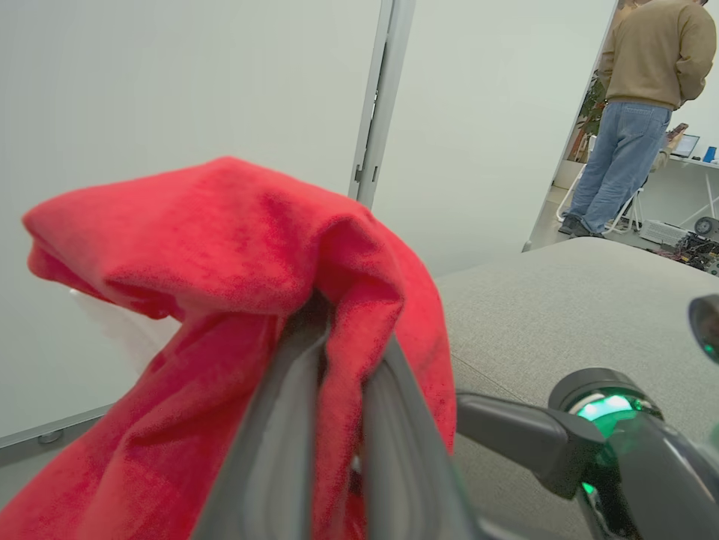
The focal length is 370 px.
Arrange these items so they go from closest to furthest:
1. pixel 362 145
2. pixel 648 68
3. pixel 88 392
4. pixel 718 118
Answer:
pixel 88 392
pixel 362 145
pixel 648 68
pixel 718 118

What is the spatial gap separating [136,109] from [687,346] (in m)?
0.852

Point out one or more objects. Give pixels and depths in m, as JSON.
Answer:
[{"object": "person", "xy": [640, 113], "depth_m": 2.123}]

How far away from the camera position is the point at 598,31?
1.209m

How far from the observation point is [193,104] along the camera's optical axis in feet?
1.600

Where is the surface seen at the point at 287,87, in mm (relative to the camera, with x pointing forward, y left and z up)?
(577, 115, 298)

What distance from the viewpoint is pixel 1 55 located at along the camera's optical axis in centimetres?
32.9

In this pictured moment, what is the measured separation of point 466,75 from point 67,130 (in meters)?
0.822

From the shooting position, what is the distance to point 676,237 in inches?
123.29

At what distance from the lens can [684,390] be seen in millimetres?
471

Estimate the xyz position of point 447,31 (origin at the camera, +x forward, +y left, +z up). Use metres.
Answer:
(0.768, -0.188, 0.505)

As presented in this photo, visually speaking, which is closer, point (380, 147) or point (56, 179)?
point (56, 179)

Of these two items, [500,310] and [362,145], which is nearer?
[500,310]

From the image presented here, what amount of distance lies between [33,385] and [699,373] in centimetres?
93.6

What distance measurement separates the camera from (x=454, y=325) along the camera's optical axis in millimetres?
541

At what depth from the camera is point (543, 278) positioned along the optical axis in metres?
0.732

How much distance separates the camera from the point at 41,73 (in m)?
0.359

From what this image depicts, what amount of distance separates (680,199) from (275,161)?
396.9 centimetres
